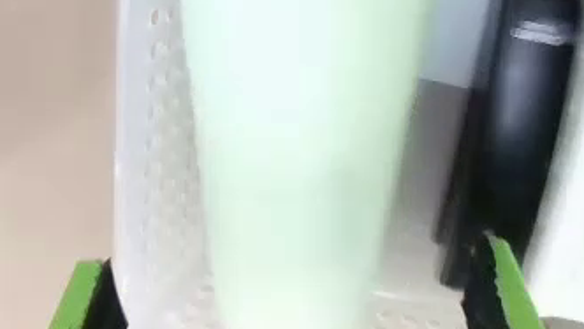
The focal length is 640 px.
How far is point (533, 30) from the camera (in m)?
0.199
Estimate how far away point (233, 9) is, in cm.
17.9
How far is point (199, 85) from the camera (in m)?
0.203
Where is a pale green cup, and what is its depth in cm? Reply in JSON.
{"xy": [303, 14], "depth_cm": 17.2}
